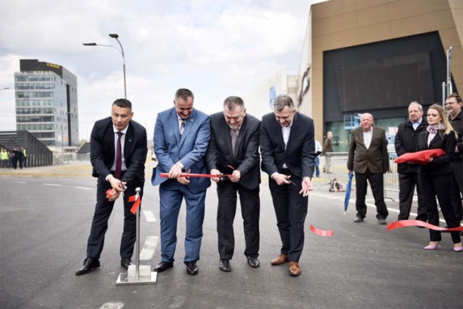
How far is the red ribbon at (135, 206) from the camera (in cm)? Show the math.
Opposite edges: (132, 195), (135, 214)
Physical size ≈ 20.7 cm
Size in pixels = √((135 − 132)² + (214 − 195)²) = 19 px
Focal length ≈ 430 px
Distance = focal length × physical size / size in pixels = 430 × 20.7 / 19 = 468.5 cm
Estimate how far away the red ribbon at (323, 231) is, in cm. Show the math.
Opposite edges: (309, 228), (333, 234)
Physical size ≈ 28.4 cm
Size in pixels = √((333 − 309)² + (234 − 228)²) = 25 px
Distance = focal length × physical size / size in pixels = 430 × 28.4 / 25 = 488.5 cm
